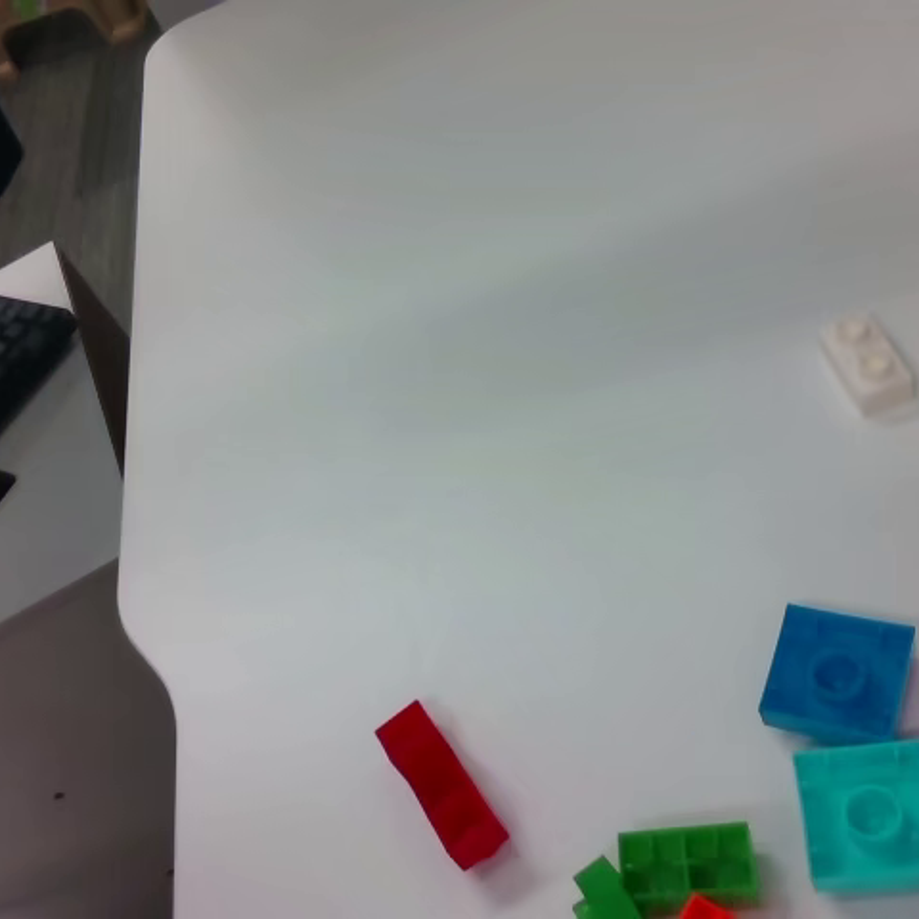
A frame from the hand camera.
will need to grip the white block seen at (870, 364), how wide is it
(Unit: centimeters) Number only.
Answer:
1.9
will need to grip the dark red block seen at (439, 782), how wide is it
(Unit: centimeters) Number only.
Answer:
1.5
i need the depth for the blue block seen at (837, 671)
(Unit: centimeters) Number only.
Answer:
29.2
